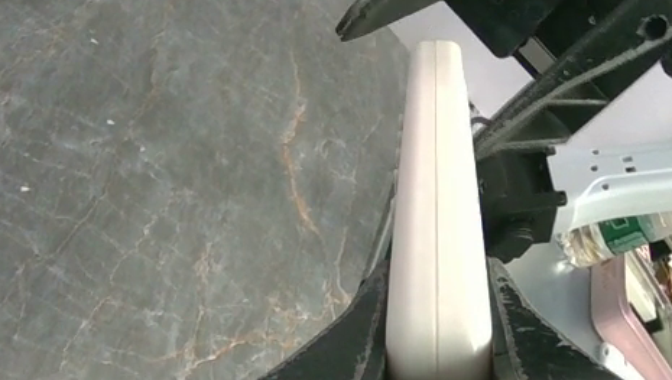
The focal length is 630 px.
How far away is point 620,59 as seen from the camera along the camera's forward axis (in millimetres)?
204

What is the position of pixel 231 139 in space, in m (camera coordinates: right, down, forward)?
(-0.073, -0.037, 0.479)

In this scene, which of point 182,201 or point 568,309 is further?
point 568,309

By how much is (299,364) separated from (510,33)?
204mm

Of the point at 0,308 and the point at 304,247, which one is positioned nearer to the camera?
the point at 0,308

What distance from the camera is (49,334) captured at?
0.334 m

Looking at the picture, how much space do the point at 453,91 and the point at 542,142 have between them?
0.308 feet

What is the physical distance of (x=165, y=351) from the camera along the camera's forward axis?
0.372 metres

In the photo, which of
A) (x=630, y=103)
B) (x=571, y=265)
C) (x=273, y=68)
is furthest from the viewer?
(x=571, y=265)

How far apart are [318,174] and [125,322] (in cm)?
21.6

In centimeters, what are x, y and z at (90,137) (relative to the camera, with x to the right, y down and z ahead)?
(-14.0, -3.0, 39.6)

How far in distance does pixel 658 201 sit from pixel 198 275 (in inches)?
14.12

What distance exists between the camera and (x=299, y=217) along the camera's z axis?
0.497 meters

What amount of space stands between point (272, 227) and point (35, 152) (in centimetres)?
16.1

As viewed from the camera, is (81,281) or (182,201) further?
(182,201)

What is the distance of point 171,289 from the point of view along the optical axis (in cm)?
39.1

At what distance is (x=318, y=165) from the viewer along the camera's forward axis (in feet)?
1.769

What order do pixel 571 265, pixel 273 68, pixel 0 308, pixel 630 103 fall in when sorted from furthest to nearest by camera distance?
pixel 571 265, pixel 630 103, pixel 273 68, pixel 0 308

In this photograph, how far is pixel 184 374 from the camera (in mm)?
374

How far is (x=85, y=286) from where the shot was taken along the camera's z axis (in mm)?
357

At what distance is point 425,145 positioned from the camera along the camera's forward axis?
0.137m

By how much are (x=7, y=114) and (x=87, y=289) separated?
0.103 m

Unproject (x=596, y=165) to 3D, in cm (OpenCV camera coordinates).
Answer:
(21.4, -2.0, 48.6)
